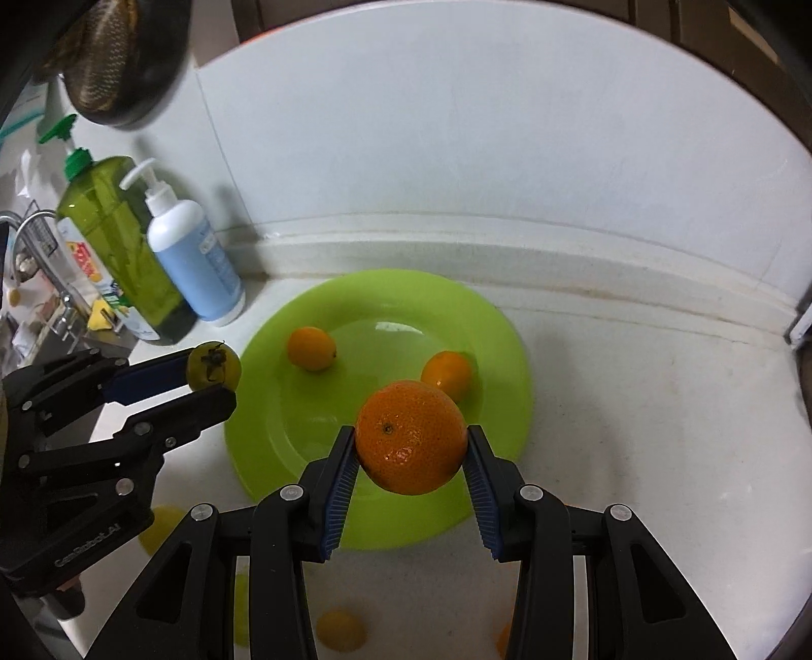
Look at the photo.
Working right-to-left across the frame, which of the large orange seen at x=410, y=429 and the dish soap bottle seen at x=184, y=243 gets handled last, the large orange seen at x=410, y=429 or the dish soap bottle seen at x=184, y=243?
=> The dish soap bottle.
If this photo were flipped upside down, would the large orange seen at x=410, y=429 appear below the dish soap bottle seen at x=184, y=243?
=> No.
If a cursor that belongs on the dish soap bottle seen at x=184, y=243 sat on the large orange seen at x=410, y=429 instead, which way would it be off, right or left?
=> Right.
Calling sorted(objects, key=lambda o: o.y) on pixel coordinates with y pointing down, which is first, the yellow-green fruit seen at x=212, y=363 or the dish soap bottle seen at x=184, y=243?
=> The dish soap bottle.
